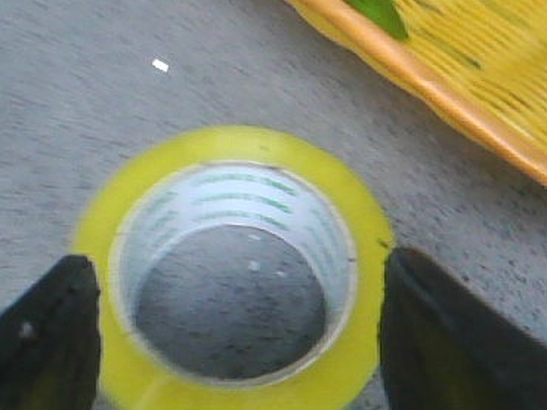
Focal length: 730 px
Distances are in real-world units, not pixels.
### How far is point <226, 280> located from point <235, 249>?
roughly 1.4 cm

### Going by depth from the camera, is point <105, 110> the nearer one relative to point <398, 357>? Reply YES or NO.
NO

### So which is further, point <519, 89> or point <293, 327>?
point <519, 89>

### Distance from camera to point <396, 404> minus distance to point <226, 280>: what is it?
roughly -18.1 cm

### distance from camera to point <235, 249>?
roughly 29.9 cm

